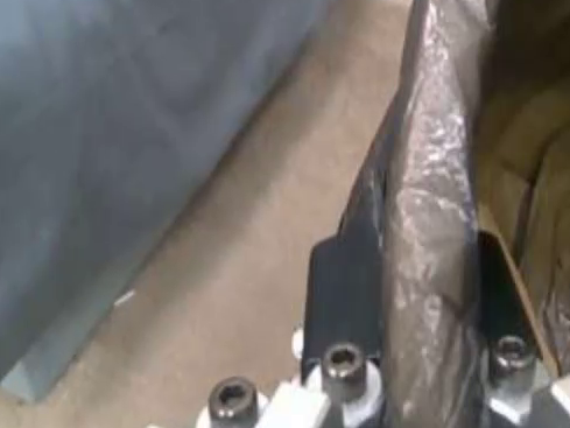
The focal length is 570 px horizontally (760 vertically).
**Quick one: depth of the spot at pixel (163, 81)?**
Around 49.2cm

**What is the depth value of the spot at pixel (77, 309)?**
Around 54.6cm

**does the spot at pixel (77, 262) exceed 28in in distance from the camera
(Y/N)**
N

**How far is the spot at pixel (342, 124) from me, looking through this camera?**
Around 82.1cm

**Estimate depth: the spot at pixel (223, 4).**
Around 54.9cm

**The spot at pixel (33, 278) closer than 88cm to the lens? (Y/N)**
Y

